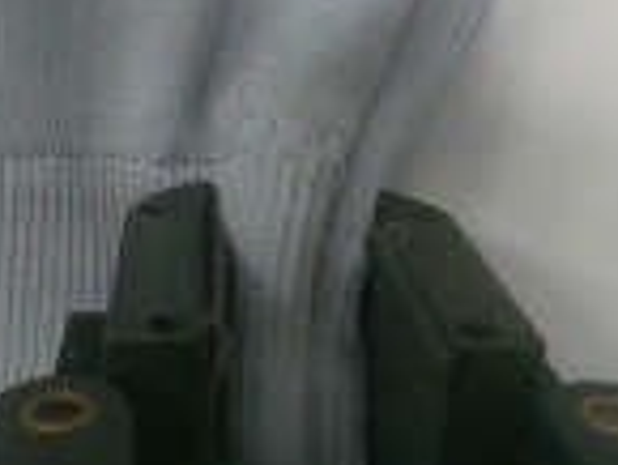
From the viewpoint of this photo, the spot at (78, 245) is four inches away.
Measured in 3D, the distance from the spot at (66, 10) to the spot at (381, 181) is two inches.
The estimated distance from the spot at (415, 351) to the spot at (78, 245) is two inches.
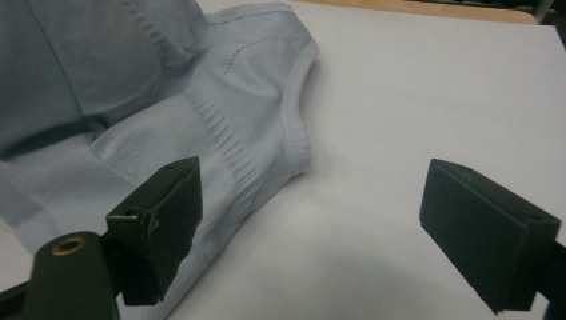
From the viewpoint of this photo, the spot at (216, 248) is seven inches away.
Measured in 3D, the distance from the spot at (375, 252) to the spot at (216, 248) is four inches.
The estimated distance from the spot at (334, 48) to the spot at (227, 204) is nine inches.
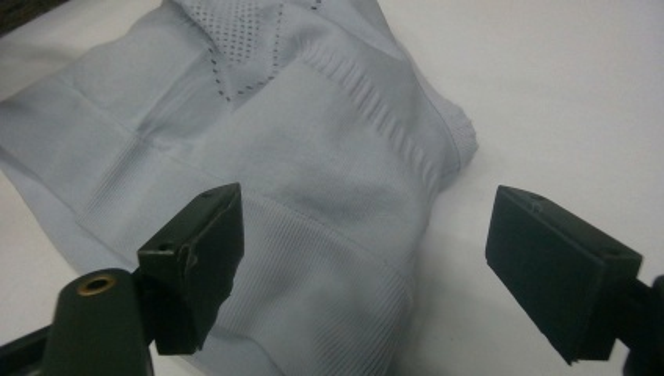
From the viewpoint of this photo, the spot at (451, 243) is seven inches away.
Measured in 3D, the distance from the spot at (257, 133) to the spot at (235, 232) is four inches.
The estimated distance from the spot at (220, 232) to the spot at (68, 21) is fifteen inches.
